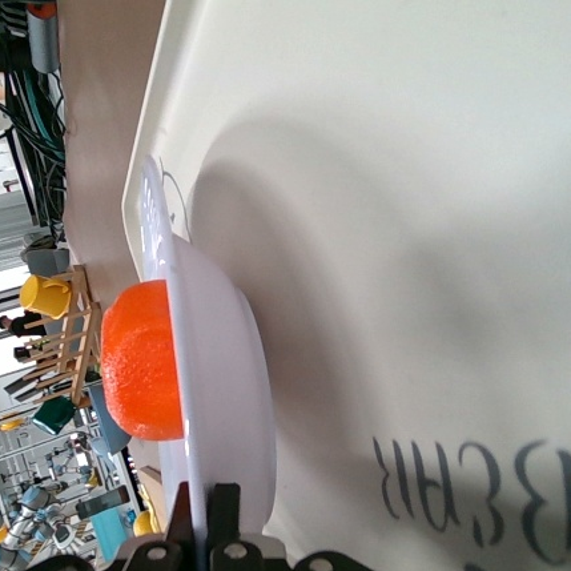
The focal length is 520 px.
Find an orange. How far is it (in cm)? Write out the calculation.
Pixel: (144, 358)
Opposite edges: (129, 288), (147, 440)
Size in the image = √((147 − 129)² + (440 − 288)²) = 153 px
Real size ≈ 6.7 cm
Distance = focal length × real size / size in the image = 520 × 6.7 / 153 = 22.8 cm
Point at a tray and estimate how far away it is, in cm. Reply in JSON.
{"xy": [453, 201], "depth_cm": 11.5}
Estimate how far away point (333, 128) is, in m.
0.15
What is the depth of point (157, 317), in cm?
21.2
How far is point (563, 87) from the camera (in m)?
0.09
